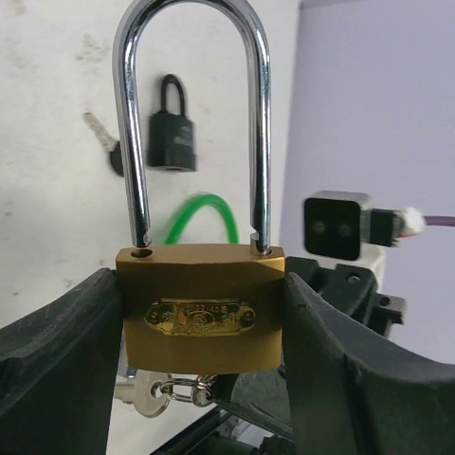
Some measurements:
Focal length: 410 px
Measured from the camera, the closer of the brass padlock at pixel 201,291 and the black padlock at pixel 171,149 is the brass padlock.
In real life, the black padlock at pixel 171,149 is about 91 mm long.
